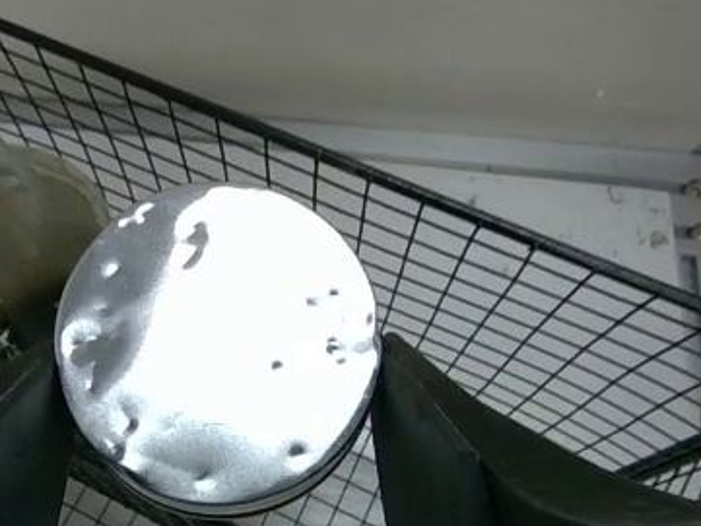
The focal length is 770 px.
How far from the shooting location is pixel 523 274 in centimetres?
43.5

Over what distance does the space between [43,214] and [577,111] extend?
362mm

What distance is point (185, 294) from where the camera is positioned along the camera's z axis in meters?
0.128

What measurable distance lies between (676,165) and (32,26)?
0.390 m

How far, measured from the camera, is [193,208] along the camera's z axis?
0.135 meters

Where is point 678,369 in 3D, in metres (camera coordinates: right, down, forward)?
(0.167, 0.055, 0.419)

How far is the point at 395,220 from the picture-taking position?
44.6cm

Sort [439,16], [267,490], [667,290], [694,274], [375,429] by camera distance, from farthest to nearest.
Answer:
[694,274] → [439,16] → [667,290] → [267,490] → [375,429]

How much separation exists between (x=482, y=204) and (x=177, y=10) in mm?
202

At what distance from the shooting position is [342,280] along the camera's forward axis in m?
0.133

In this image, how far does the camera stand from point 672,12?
394 millimetres

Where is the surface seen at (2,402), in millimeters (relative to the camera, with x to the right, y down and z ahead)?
(-46, 19, 97)

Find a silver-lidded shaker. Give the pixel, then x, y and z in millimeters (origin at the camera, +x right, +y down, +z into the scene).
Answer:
(214, 336), at (-23, 12, 125)

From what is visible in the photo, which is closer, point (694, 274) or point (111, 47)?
point (111, 47)

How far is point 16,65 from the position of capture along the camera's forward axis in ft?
1.464

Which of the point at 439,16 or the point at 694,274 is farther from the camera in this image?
the point at 694,274

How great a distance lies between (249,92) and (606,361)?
24.9 centimetres

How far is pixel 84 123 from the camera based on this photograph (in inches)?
17.88
